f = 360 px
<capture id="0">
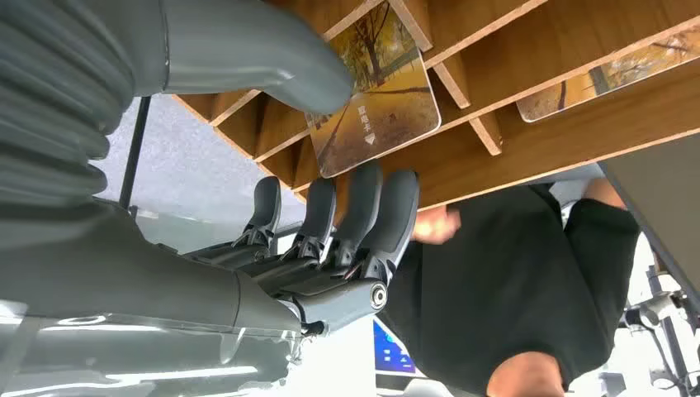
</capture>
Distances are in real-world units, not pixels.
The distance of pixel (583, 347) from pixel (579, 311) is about 51 mm.
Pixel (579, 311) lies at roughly 511 mm from the camera.
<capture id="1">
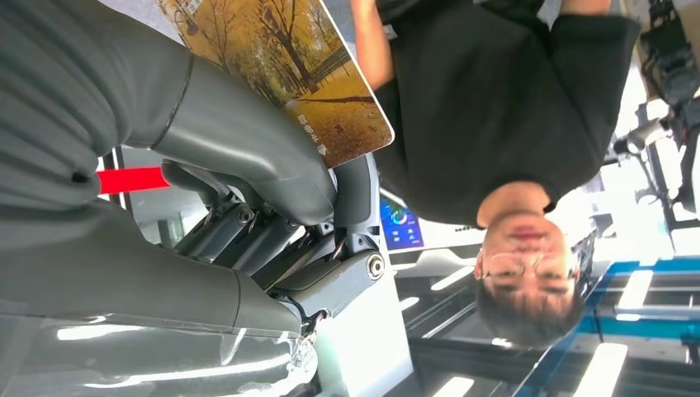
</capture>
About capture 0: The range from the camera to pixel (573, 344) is 506 mm.
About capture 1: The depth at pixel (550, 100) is 549 mm.
